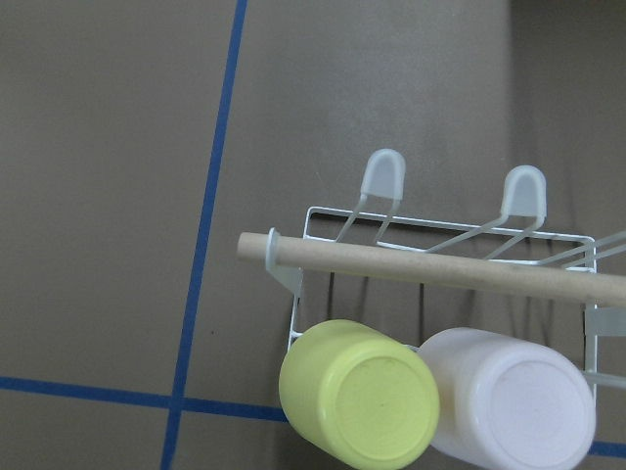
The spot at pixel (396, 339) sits 0.356 m from the camera.
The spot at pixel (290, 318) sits 0.366 m from the camera.
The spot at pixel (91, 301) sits 0.381 m from the camera.
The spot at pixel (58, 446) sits 0.356 m from the camera.
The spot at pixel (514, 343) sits 0.205 m from the camera.
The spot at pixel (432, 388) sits 0.207 m from the camera.
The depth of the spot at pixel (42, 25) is 0.446 m.
